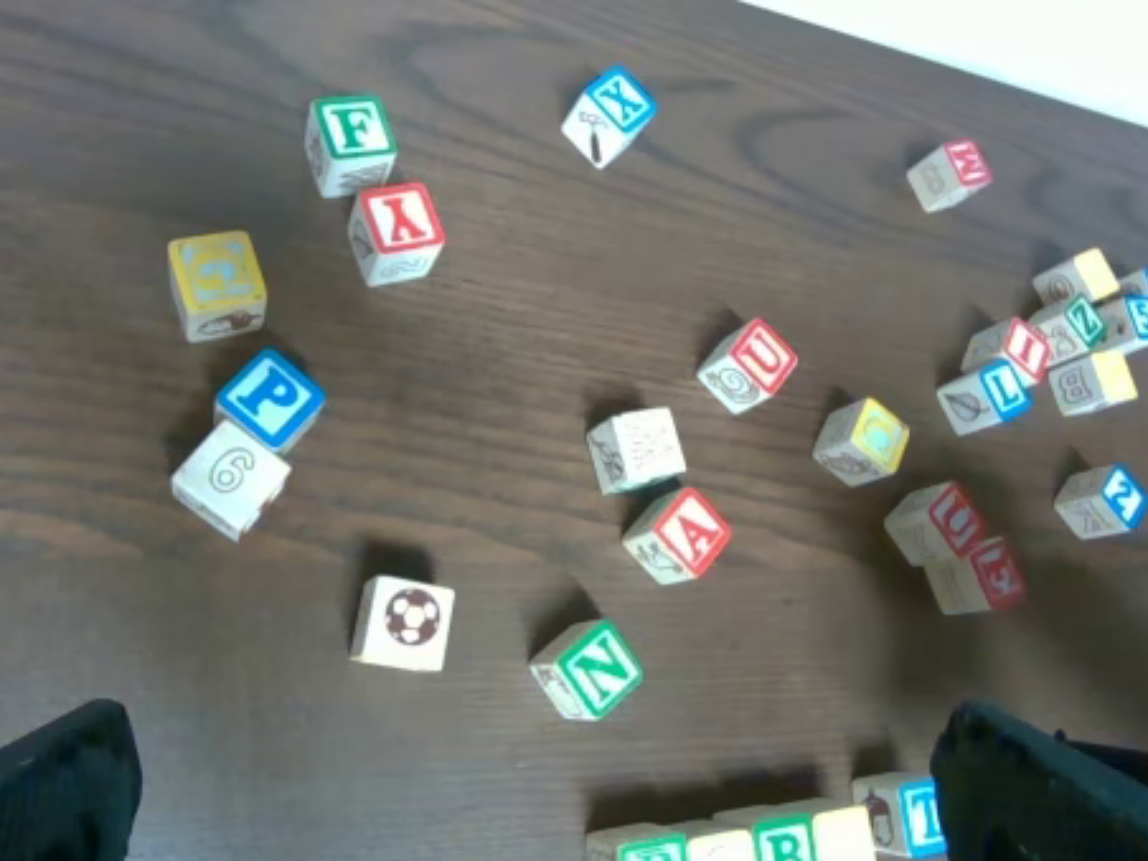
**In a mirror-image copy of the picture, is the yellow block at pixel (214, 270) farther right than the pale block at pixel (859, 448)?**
yes

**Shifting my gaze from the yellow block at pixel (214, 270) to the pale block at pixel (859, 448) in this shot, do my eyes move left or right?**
right

